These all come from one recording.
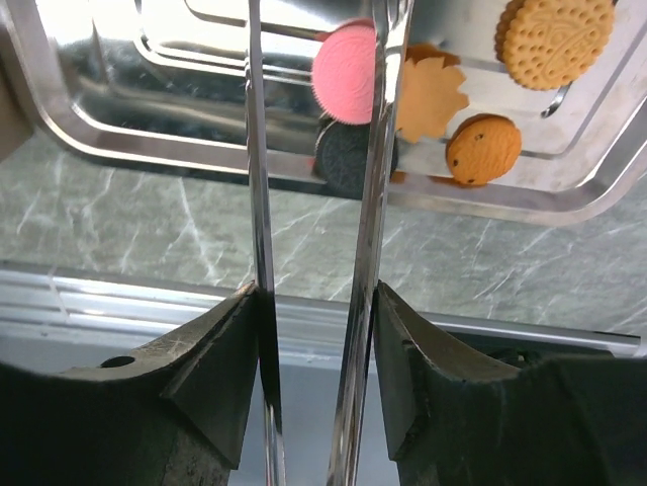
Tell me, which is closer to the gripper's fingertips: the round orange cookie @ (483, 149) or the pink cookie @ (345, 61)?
The pink cookie
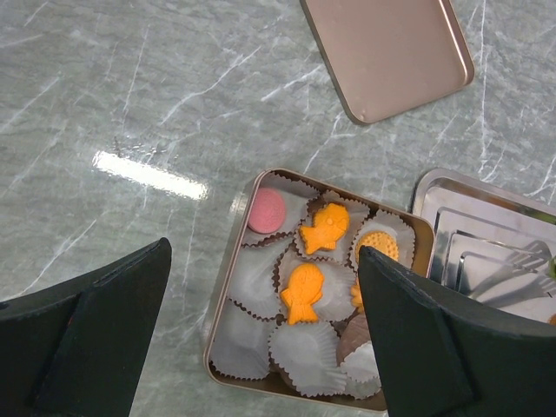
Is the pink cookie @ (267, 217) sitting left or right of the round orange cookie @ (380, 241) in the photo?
Left
